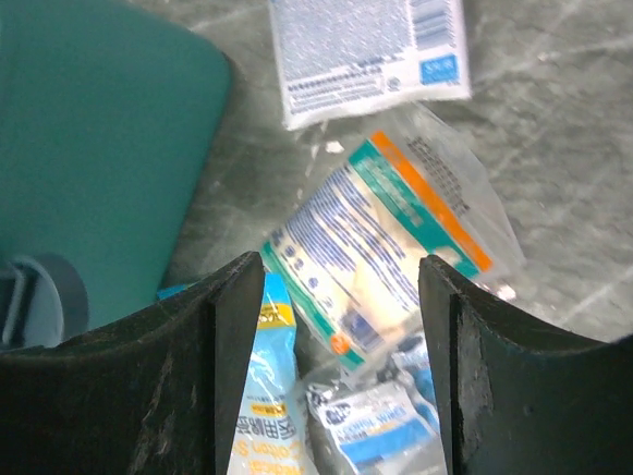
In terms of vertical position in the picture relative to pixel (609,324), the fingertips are further up.
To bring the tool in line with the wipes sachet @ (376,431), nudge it right.
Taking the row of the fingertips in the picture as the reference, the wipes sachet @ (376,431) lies below it.
